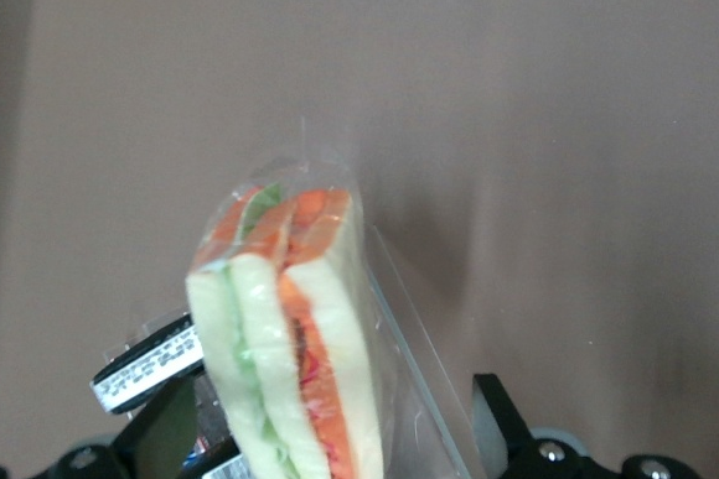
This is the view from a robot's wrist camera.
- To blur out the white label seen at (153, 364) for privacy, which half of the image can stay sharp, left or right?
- Right
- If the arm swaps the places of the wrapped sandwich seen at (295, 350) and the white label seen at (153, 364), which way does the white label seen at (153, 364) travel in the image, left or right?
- Right
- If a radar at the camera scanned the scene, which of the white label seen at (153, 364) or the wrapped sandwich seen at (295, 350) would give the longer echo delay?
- The white label
